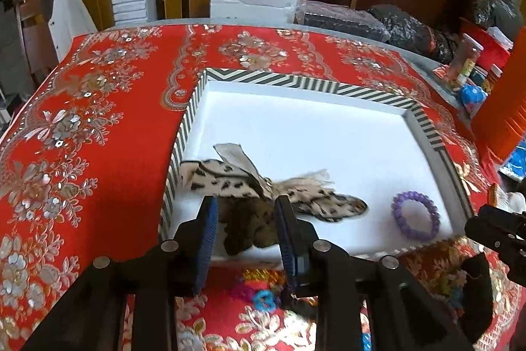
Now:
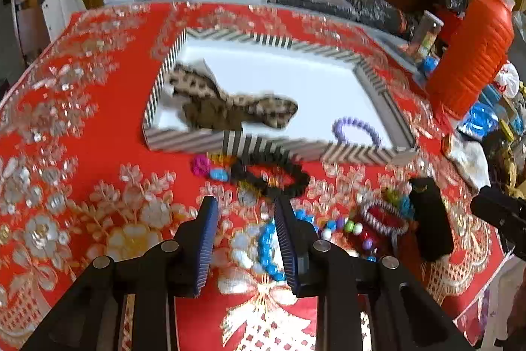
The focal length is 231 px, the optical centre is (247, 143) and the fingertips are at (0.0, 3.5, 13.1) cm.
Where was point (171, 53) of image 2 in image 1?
[192, 106]
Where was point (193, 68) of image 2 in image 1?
[226, 161]
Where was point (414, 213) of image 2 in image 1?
[462, 298]
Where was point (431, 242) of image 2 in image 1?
[473, 322]
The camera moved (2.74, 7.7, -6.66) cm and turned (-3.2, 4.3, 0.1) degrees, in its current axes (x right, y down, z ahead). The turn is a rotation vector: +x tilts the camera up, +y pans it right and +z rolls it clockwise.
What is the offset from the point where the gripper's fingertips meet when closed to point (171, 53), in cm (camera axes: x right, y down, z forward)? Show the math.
In image 1: (192, 106)
Lens distortion: too large to triangulate
Depth by eye ~ 28.8 cm
Right of the camera ~ -10.4 cm
Down from the camera ~ -12.3 cm
From the fingertips = (right, down, depth) - fingertips = (-10.4, -12.3, 28.8) - (0.0, 3.5, 13.1) = (-10.4, -15.8, 15.7) cm
Between the fingers? no
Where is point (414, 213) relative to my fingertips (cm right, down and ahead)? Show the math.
In image 1: (462, 298)
Lens distortion: too large to triangulate
Depth by eye ~ 20.6 cm
Right of the camera ~ 19.3 cm
Down from the camera ~ 8.1 cm
From the fingertips = (right, down, depth) - fingertips = (19.3, 8.1, 20.6) - (0.0, 3.5, 13.1) = (19.3, 4.6, 7.5) cm
Between the fingers? no
